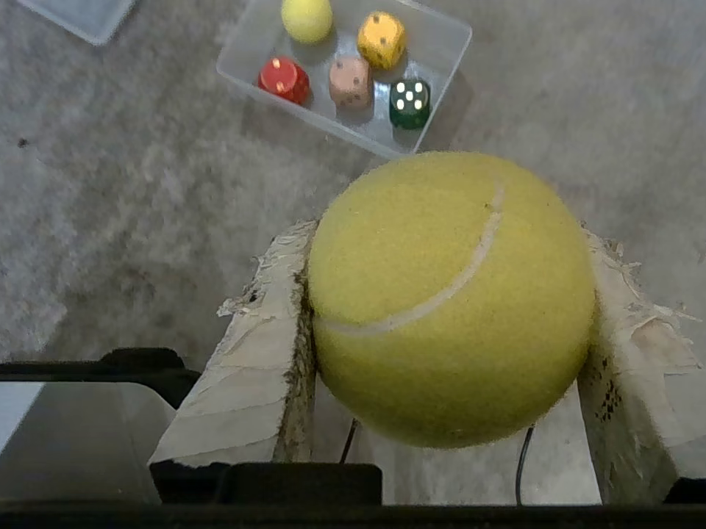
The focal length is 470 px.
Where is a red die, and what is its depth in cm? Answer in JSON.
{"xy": [283, 78], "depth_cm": 59.0}
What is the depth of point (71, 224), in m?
0.644
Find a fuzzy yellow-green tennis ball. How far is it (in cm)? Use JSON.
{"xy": [315, 23], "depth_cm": 59.7}
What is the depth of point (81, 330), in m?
0.633
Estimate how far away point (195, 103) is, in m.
0.649
